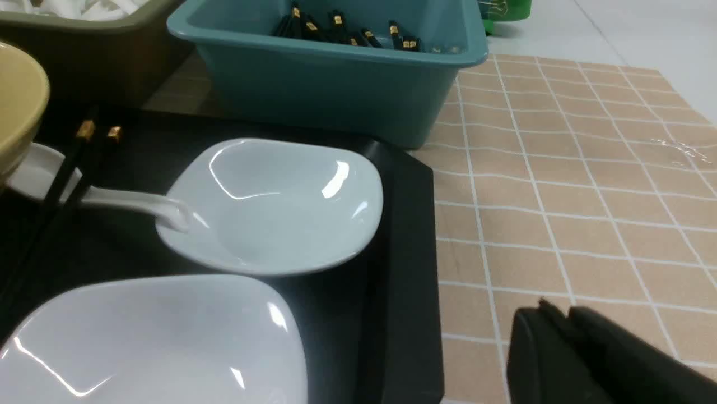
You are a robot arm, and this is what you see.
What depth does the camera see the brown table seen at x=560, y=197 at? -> Somewhere near 41.3 cm.
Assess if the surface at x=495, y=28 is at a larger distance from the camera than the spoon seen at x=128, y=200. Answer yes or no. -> Yes.
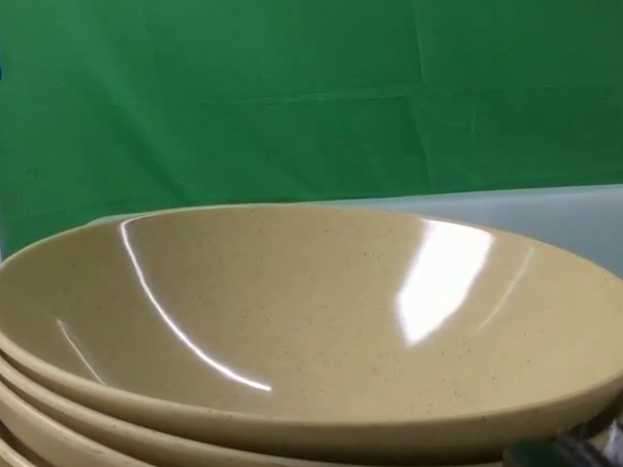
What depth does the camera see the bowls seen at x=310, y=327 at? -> Somewhere near 41.4 cm.
